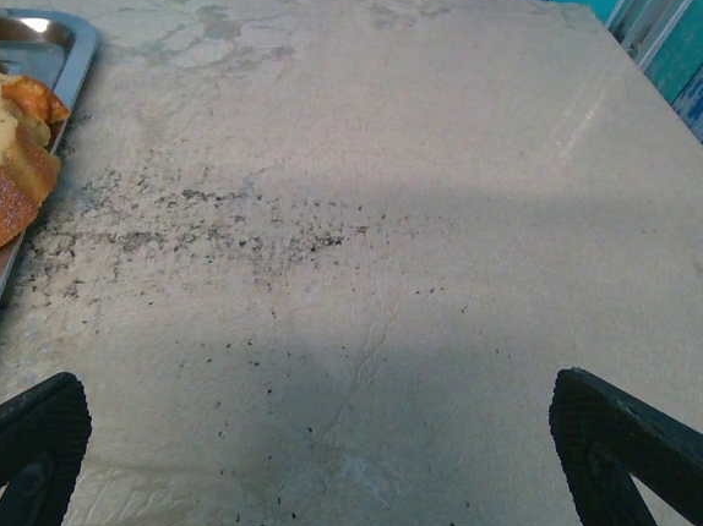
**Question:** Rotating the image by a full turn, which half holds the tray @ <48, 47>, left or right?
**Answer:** left

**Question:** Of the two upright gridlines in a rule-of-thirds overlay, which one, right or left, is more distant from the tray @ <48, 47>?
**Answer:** right

